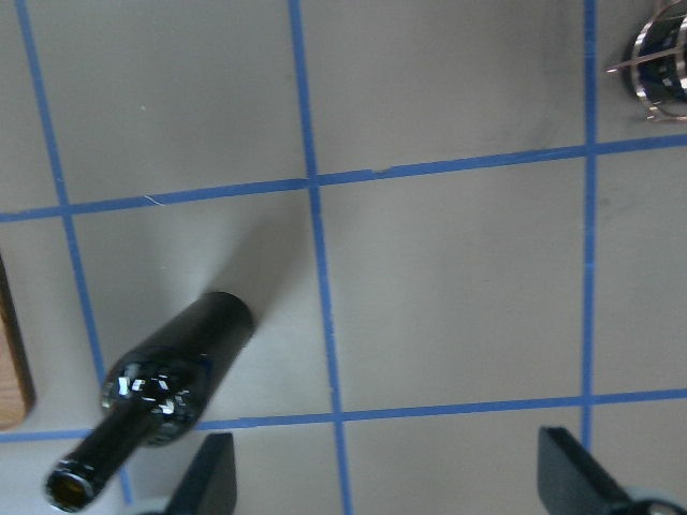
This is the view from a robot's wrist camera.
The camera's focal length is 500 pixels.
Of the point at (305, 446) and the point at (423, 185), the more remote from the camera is the point at (305, 446).
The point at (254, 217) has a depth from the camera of 466 mm.
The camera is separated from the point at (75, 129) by 460 mm.
